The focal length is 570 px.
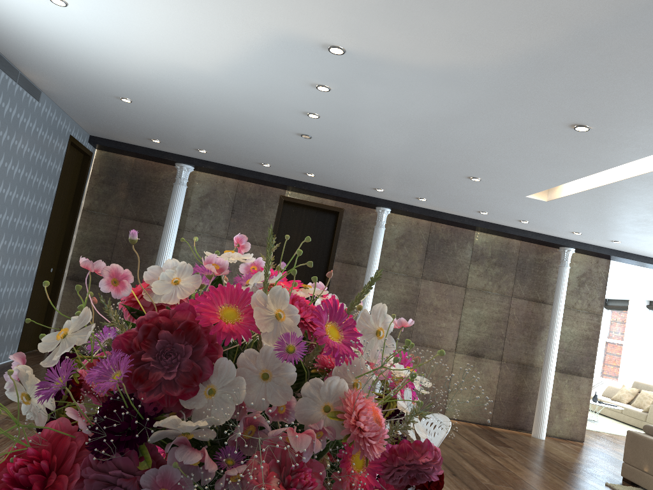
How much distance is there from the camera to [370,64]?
12.3 ft

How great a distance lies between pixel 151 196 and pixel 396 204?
3.56 meters

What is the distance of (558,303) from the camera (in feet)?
28.2

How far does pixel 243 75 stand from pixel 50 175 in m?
3.51

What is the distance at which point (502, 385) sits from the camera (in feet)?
28.5

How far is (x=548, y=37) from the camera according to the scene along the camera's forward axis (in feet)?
9.85

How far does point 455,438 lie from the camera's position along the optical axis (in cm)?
719

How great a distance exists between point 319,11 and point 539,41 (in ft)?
4.00

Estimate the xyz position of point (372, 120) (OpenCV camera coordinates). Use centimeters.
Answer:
(39, -107, 487)

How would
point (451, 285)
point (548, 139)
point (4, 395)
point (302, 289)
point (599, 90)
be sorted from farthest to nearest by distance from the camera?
point (451, 285) → point (4, 395) → point (548, 139) → point (599, 90) → point (302, 289)

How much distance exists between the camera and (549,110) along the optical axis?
394 centimetres

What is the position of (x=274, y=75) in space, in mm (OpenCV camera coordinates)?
(-394, -1285, 4291)

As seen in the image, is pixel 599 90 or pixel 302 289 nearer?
pixel 302 289

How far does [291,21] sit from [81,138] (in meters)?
5.09

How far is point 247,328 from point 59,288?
804cm

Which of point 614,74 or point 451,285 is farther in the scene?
point 451,285

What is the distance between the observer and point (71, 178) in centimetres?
762

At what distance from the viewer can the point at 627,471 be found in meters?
6.53

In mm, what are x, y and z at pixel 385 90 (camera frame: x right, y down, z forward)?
(435, -1135, 4166)

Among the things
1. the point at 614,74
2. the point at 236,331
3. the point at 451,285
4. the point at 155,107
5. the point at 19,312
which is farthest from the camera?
the point at 451,285

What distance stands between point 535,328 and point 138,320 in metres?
9.00

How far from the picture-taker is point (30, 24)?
4.22m

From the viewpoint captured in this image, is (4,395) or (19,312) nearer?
(4,395)
